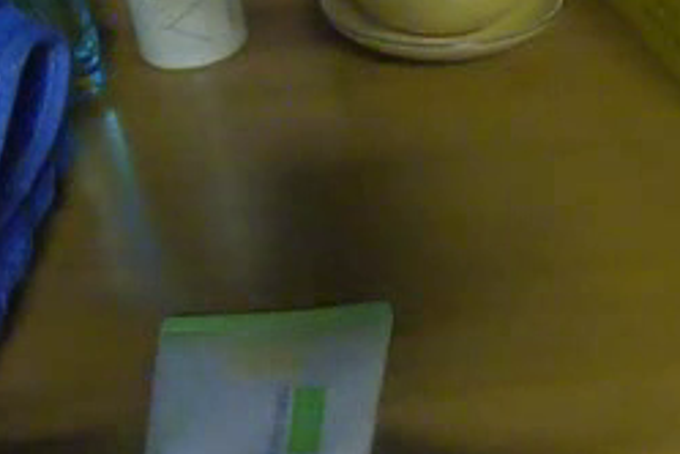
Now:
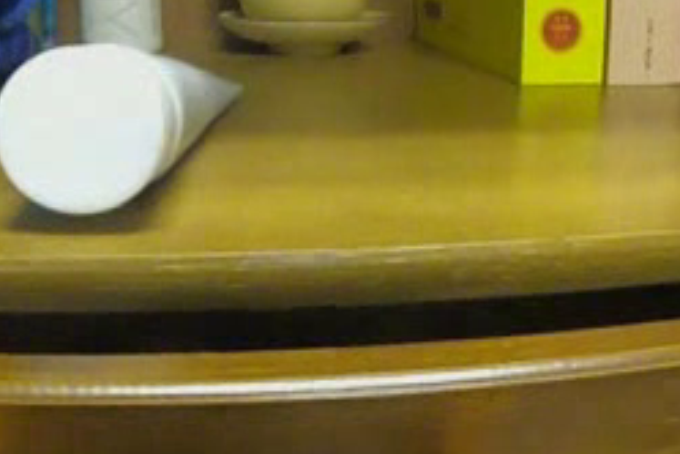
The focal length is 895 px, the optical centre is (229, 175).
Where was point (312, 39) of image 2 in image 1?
[461, 54]
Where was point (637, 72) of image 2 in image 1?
out of view
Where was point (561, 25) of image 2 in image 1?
out of view
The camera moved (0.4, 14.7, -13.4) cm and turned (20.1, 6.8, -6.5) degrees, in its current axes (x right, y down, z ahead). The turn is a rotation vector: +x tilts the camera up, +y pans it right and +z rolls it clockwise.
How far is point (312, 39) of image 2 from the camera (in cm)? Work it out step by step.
In image 1: (461, 54)
Lens distortion: too large to triangulate
Depth by eye ≈ 44.6 cm
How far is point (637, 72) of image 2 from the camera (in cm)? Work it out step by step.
In image 1: out of view, so can't triangulate
Depth by eye ≈ 35.9 cm
